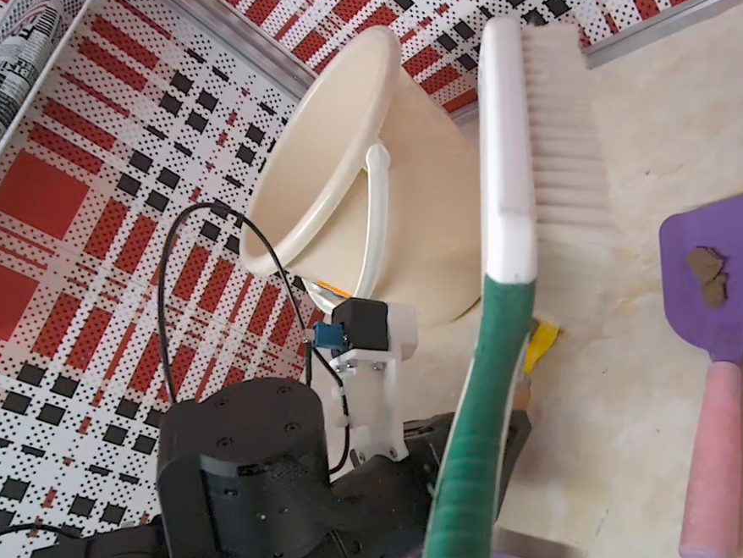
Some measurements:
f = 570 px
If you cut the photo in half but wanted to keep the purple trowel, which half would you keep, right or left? right
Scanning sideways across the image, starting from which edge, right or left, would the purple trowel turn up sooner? right
